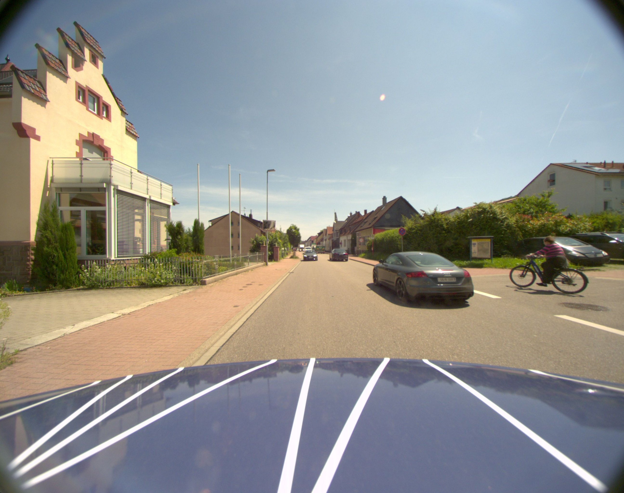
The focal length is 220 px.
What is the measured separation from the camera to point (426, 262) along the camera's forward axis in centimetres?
559

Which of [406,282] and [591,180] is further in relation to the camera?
[591,180]

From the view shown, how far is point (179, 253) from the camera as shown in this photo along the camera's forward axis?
1094 centimetres

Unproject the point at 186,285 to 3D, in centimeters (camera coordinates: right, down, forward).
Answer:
(-504, 145, 875)

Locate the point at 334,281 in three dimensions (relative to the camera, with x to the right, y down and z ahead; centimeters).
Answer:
(104, 158, 1057)

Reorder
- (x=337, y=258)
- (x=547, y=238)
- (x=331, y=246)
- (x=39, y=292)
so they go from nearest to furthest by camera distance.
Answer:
(x=39, y=292)
(x=547, y=238)
(x=337, y=258)
(x=331, y=246)

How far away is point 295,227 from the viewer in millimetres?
33420

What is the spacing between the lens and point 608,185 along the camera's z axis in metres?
29.3

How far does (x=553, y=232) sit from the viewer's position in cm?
1472

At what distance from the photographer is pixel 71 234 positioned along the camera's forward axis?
349 inches

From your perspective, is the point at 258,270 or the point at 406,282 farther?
the point at 258,270

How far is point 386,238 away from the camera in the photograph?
23.5 metres

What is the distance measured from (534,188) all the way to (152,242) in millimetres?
53791

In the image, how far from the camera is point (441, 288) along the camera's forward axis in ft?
15.2

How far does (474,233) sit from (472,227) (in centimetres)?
60

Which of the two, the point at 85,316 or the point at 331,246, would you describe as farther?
the point at 331,246

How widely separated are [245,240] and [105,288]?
42.5m

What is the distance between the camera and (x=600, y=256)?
1113 centimetres

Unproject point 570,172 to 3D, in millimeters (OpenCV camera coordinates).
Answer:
(37517, -11132, 31998)

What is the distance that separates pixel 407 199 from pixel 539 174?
22.8 metres

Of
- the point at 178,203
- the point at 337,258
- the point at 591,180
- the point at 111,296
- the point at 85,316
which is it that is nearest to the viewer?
the point at 85,316

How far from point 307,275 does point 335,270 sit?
126 inches

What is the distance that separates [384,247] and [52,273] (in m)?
23.8
